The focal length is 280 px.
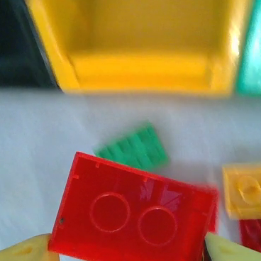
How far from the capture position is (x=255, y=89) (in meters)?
0.18

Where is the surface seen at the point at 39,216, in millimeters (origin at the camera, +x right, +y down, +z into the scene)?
(-79, 75, 235)

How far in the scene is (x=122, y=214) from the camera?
0.09 meters

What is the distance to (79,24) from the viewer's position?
0.698 feet

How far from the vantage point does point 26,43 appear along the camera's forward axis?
18.4 centimetres

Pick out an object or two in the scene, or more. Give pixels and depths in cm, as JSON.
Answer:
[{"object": "yellow-orange open plastic bin", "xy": [142, 71], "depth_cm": 18.6}, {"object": "small red plastic lego brick", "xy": [135, 220], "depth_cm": 8.7}]

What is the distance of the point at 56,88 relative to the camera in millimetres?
206

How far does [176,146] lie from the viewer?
0.710 ft

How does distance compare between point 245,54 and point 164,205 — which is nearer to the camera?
point 164,205

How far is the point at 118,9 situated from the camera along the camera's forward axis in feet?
0.76

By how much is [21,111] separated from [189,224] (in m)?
0.20

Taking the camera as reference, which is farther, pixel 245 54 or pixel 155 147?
pixel 155 147

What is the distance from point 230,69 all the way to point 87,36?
116 millimetres

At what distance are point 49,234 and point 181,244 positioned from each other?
0.136 feet

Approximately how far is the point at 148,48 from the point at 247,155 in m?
0.11

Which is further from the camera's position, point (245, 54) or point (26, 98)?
point (26, 98)

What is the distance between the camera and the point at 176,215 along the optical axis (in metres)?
0.09

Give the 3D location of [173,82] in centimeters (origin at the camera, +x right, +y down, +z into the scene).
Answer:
(2.8, -3.2, 18.7)
